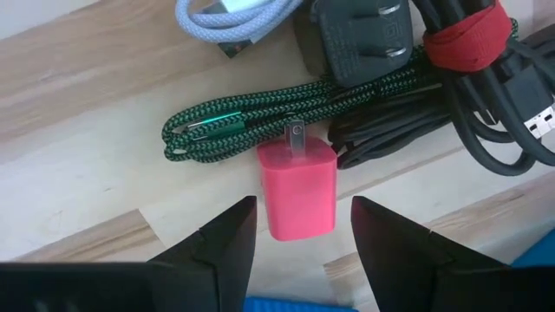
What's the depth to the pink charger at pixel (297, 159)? ~12.1 cm
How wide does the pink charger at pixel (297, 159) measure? ~3.2 cm
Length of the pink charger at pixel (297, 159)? ~5.3 cm
